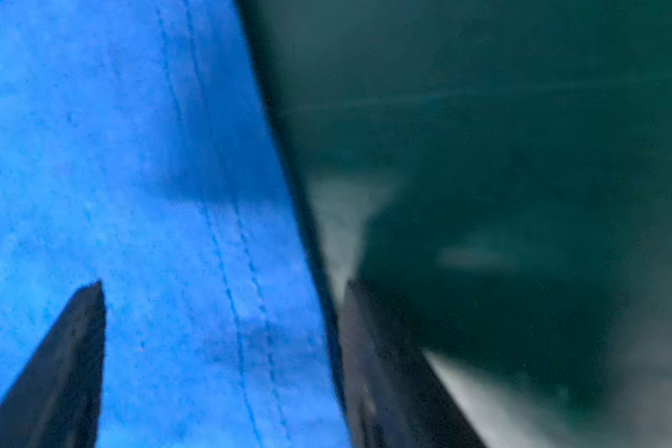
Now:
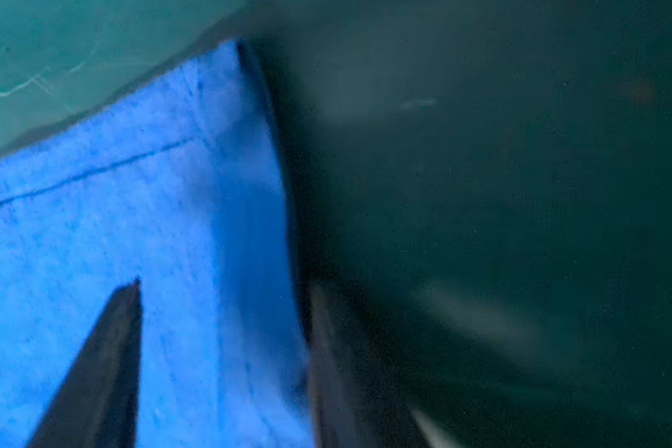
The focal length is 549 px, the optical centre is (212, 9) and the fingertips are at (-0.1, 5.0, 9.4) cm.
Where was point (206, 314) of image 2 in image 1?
[133, 107]
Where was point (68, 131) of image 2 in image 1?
out of view
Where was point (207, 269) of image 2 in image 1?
[132, 59]
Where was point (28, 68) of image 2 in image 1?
out of view
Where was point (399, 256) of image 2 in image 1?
[324, 6]
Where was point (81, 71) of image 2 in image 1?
out of view
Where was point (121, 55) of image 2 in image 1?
out of view
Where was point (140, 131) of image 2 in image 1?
out of view
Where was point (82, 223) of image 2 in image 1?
[2, 44]
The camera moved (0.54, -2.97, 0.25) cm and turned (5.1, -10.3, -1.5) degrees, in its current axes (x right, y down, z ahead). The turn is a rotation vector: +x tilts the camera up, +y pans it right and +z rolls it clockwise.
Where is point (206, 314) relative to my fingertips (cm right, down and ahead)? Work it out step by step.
Same point in image 1: (133, 107)
Lens distortion: small
With the camera's turn undone = (133, 107) rotated by (-5.1, 10.3, 1.5) degrees = (229, 156)
Shift in y = 156 - 314 = -158 px
Pixels from centre = 156 - 9 = 147 px
Depth = (focal length * move down - pixels from centre * move ahead) / shift = (549 * (-2.97) - 147 * 0.25) / (-158) = (-1630.53 - 36.75) / (-158) = -1667.28 / (-158) = 10.6 cm
Right of the camera ~ -0.1 cm
Down from the camera ~ 5.5 cm
From the fingertips = (right, down, depth) - fingertips = (-0.1, 5.5, 10.6) - (-0.1, 5.0, 9.4) = (0.0, 0.5, 1.2) cm
Between the fingers? maybe
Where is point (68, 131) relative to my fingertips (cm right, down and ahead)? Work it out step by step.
Same point in image 1: out of view, so can't triangulate
Estimated depth ~ 13.7 cm
Right of the camera = (x - centre x) * depth / focal length = (68 - 212) * 13.7 / 549 = -3.6 cm
Down from the camera = (y - centre y) * depth / focal length = (131 - 9) * 13.7 / 549 = 3.0 cm
From the fingertips = (right, down, depth) - fingertips = (-3.6, 3.0, 13.7) - (-0.1, 5.0, 9.4) = (-3.5, -2.0, 4.3) cm
Between the fingers? no
